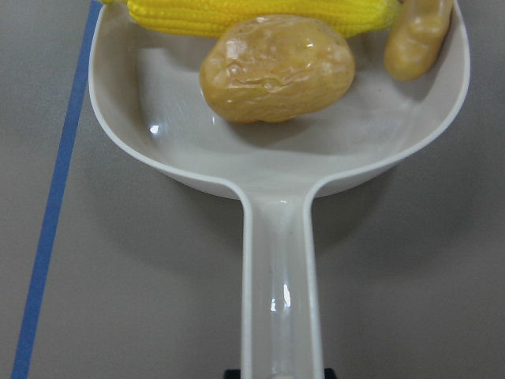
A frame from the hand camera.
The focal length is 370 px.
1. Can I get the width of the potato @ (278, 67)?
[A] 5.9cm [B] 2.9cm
A
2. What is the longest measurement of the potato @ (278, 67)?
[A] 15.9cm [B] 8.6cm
B
